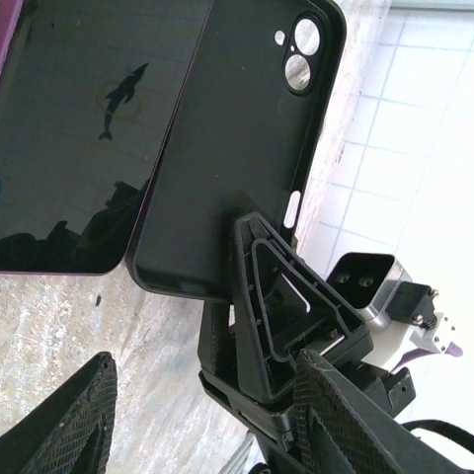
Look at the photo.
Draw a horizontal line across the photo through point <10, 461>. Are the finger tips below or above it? Above
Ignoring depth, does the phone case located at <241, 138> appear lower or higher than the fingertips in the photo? Higher
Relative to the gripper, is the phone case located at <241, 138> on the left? Nope
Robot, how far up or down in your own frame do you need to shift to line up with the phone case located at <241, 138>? Up 3.2 centimetres
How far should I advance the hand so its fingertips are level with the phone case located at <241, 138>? Approximately 10.8 centimetres
